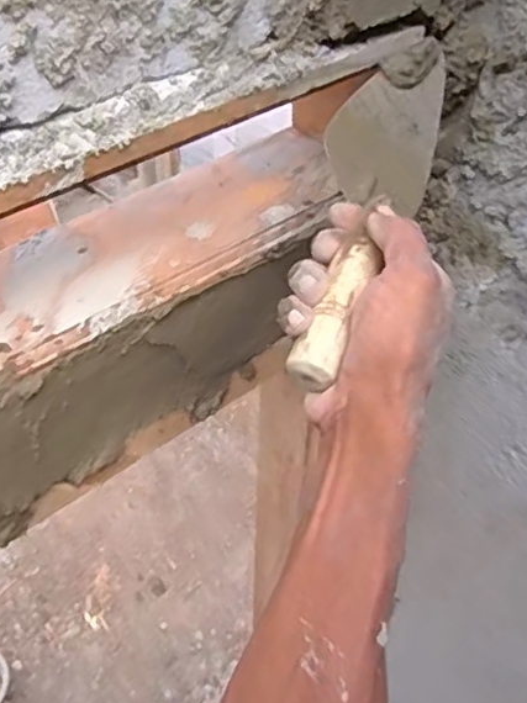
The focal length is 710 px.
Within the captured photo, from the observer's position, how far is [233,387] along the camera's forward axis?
2.203 ft

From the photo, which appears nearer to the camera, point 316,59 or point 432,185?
point 316,59

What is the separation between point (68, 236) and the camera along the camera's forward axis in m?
0.572

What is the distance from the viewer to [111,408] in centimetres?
56.1

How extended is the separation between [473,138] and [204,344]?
30.5 cm

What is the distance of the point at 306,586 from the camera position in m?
0.355

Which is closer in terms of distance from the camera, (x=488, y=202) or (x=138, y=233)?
(x=138, y=233)

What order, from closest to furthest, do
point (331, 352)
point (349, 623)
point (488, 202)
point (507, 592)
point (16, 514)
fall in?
point (349, 623), point (331, 352), point (16, 514), point (488, 202), point (507, 592)

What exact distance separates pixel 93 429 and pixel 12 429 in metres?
0.074

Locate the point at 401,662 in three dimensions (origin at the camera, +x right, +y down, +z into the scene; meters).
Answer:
(0.203, 0.459, 1.064)

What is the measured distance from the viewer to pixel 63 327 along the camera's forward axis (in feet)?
1.646

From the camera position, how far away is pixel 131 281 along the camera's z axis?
532 millimetres

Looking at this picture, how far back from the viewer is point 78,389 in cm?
52.3

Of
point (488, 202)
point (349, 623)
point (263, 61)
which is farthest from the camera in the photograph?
point (488, 202)

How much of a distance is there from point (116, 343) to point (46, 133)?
16.8 cm

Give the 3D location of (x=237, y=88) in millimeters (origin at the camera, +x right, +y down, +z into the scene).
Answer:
(-18, -177, 476)

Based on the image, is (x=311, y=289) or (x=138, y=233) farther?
(x=138, y=233)

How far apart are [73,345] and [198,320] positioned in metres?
0.113

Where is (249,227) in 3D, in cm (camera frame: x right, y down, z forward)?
(-1.2, -10.4, 59.6)

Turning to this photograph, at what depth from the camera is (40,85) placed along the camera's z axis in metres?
0.389

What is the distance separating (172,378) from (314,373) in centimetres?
23.7

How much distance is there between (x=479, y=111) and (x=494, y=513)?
1.545ft

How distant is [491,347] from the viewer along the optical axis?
726mm
